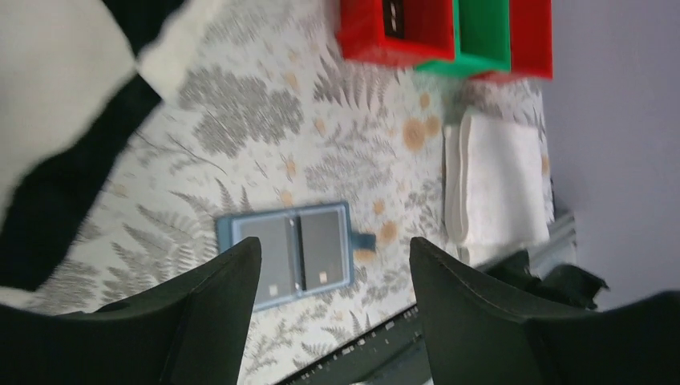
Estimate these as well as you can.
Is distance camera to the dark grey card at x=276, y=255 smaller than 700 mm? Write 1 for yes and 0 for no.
1
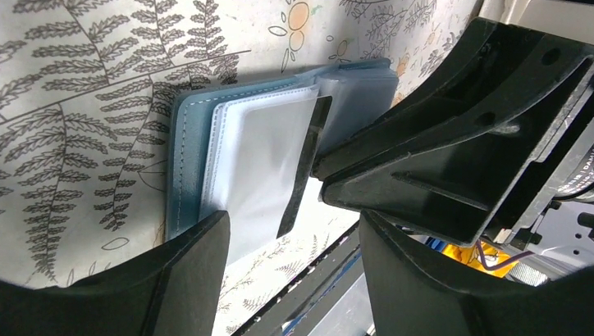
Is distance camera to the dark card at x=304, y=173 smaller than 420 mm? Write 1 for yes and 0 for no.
1
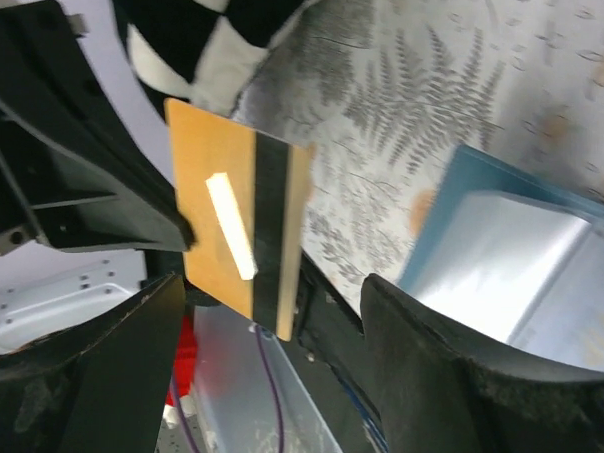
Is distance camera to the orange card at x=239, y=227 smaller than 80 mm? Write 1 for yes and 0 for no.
0
